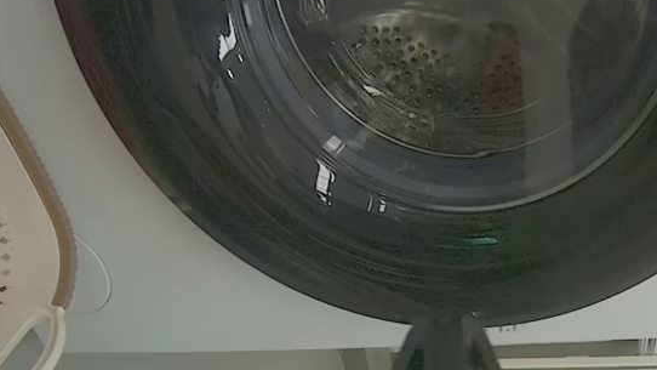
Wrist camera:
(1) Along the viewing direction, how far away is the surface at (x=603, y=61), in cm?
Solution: Close to 41.7 cm.
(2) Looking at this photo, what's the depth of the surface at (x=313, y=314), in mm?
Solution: Maybe 563 mm.
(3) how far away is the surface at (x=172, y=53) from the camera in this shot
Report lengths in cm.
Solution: The depth is 44.1 cm.
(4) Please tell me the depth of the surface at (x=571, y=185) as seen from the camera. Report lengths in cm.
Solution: 43.7 cm, roughly.
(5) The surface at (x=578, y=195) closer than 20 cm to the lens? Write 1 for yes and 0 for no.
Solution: 0
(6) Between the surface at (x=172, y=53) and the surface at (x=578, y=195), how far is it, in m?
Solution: Looks like 0.304 m.
